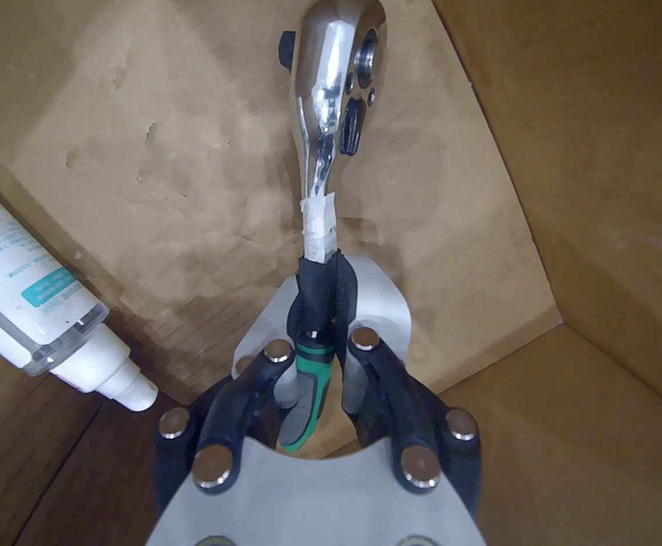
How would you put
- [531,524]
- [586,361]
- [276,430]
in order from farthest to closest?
[586,361] → [531,524] → [276,430]

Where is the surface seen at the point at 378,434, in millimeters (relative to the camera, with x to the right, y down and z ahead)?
(12, 43, 74)

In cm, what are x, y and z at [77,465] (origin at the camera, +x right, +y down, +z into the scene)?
(-11.9, 9.1, 12.5)

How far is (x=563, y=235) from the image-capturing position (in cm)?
11.7

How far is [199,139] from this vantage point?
0.106m

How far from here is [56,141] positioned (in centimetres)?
10.0

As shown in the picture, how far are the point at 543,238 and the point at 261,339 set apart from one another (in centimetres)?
13.8

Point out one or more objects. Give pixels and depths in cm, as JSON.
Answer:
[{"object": "box", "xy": [575, 132], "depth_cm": 7.8}, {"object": "ratchet wrench", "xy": [330, 91], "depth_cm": 7.2}, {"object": "green handle", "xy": [309, 386], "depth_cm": 11.4}]

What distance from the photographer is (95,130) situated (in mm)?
100

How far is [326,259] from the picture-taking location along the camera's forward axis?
105 millimetres

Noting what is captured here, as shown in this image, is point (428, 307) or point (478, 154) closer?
point (478, 154)

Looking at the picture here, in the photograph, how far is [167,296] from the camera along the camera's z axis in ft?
0.449

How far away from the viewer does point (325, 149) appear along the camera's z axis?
82 millimetres

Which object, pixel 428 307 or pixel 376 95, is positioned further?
pixel 428 307

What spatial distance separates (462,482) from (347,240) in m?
0.096

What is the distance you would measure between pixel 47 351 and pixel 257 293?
84 mm

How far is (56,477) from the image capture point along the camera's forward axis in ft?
0.379
